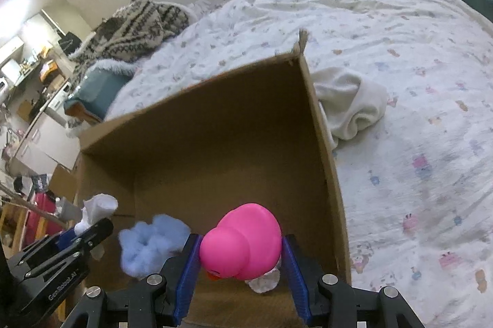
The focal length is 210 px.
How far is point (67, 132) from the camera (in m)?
0.701
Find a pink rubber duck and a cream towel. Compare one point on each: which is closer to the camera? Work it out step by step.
Pink rubber duck: at (243, 244), depth ≈ 10.3 cm
Cream towel: at (351, 104), depth ≈ 20.1 cm
Depths: 10.3 < 20.1
Closer: pink rubber duck
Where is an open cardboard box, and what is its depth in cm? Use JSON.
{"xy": [210, 128], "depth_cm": 22.4}
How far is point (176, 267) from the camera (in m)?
0.084
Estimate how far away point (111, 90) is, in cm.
51.3
